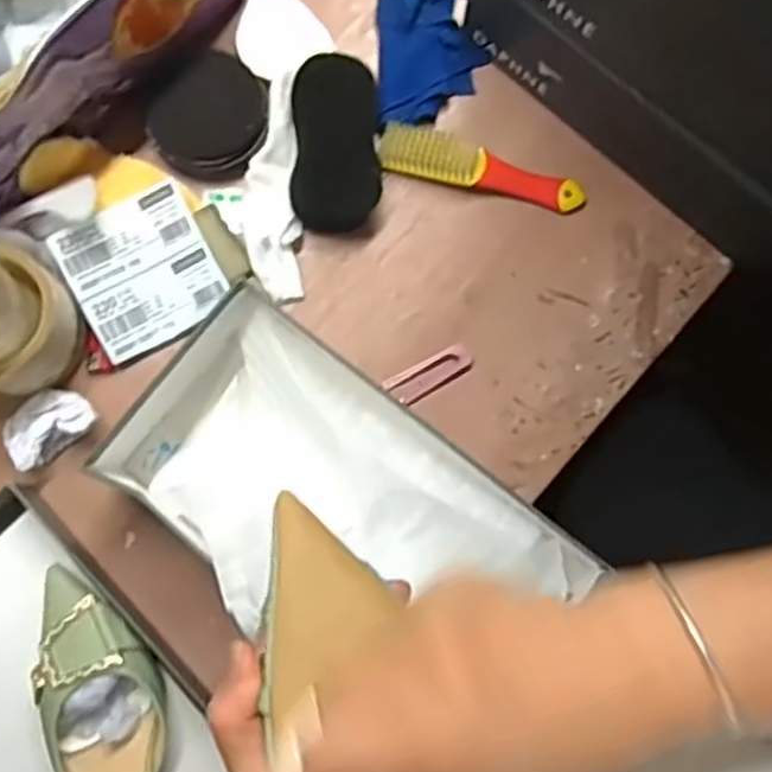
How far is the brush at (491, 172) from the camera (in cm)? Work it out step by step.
Edges: (377, 143), (584, 191)
Real span across the view ≈ 16.0 cm
Apparent span = sqrt((584 - 377)^2 + (191 - 143)^2) = 212 px
Focal length ≈ 840 px
Distance from the camera = focal length * real span / apparent span = 840 * 16.0 / 212 = 63.4 cm
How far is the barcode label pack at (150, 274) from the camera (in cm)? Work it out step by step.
Edges: (109, 207), (179, 339)
Real span across the view ≈ 10.8 cm
Apparent span = sqrt((179 - 109)^2 + (339 - 207)^2) = 149 px
Distance from the camera = focal length * real span / apparent span = 840 * 10.8 / 149 = 60.9 cm
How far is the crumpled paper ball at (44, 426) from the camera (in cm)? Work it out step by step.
Edges: (8, 457), (86, 399)
Real span across the view ≈ 6.8 cm
Apparent span = sqrt((86 - 8)^2 + (457 - 399)^2) = 97 px
Distance from the camera = focal length * real span / apparent span = 840 * 6.8 / 97 = 58.9 cm
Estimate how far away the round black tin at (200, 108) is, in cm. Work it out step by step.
Edges: (209, 49), (209, 184)
Real span across the view ≈ 10.2 cm
Apparent span = 184 - 49 = 135 px
Distance from the camera = focal length * real span / apparent span = 840 * 10.2 / 135 = 63.5 cm
